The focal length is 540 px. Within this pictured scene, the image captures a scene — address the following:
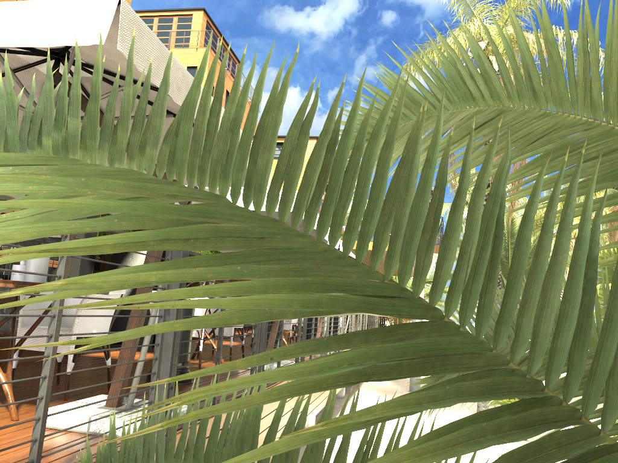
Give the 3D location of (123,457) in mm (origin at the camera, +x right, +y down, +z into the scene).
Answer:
(-500, 638, 1441)

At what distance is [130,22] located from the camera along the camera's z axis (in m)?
2.17

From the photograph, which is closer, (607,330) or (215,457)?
(607,330)

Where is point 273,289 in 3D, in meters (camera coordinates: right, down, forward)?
(-0.03, 0.05, 0.42)

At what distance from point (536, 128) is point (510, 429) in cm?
108

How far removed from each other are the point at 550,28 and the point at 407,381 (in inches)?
813

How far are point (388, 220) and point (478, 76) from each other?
1.07 m

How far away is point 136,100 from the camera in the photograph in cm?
387

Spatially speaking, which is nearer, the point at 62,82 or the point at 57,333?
the point at 62,82

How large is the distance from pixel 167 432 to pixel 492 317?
1.70m

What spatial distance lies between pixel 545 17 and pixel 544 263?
3.17 ft

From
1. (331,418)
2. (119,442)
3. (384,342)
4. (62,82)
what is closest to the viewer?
(384,342)

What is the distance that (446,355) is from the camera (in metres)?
0.42

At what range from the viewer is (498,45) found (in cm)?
1533

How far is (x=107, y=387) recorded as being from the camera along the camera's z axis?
13.7ft

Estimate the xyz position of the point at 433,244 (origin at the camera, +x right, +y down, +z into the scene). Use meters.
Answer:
(0.13, 0.02, 0.58)

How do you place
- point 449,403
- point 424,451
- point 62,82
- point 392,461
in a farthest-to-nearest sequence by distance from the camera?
point 62,82 → point 449,403 → point 424,451 → point 392,461

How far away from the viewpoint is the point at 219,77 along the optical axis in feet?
2.67

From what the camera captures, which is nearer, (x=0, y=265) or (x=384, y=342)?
(x=384, y=342)

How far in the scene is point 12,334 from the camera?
10.6 feet

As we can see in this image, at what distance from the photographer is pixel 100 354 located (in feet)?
21.2

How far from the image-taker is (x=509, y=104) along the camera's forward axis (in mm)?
1433

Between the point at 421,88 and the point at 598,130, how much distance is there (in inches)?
25.7
